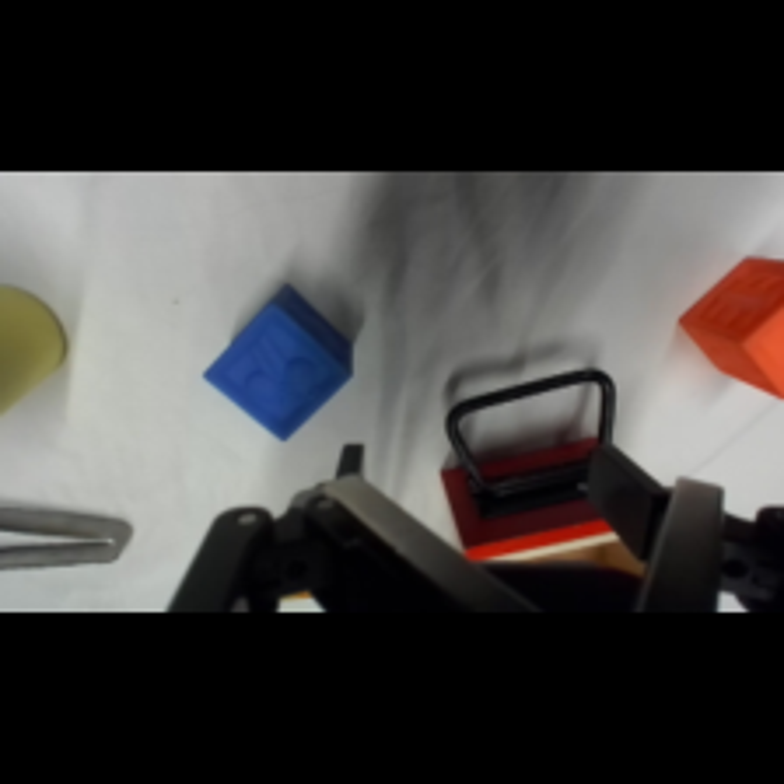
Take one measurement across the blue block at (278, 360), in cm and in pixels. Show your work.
Actual size ~ 5.6 cm
Opposite edges: (246, 328), (323, 405)
Size in the image = sqrt((323 - 246)**2 + (405 - 328)**2) = 109 px
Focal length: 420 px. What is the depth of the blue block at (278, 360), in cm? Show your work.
Depth = focal length * actual size / size in the image = 420 * 5.6 / 109 = 21.6 cm
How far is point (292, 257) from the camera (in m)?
0.251
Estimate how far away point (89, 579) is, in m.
0.327
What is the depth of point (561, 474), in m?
0.261
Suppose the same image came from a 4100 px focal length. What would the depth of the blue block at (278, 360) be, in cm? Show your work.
Depth = focal length * actual size / size in the image = 4100 * 5.6 / 109 = 210.6 cm
